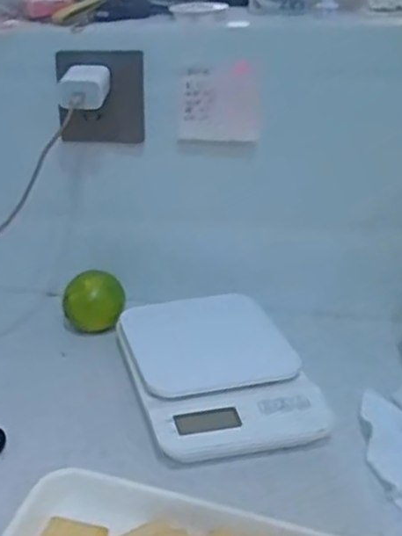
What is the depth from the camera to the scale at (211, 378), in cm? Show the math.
Edges: (121, 315), (330, 432)
Physical span across the view ~ 21.2 cm
Span in the image = sqrt((330 - 121)**2 + (432 - 315)**2) = 240 px
Focal length ~ 700 px
Distance from the camera = focal length * physical span / span in the image = 700 * 21.2 / 240 = 61.8 cm
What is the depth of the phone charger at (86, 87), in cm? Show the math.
Edges: (56, 87), (110, 87)
Physical span across the view ~ 5.0 cm
Span in the image = 110 - 56 = 54 px
Distance from the camera = focal length * physical span / span in the image = 700 * 5.0 / 54 = 64.8 cm
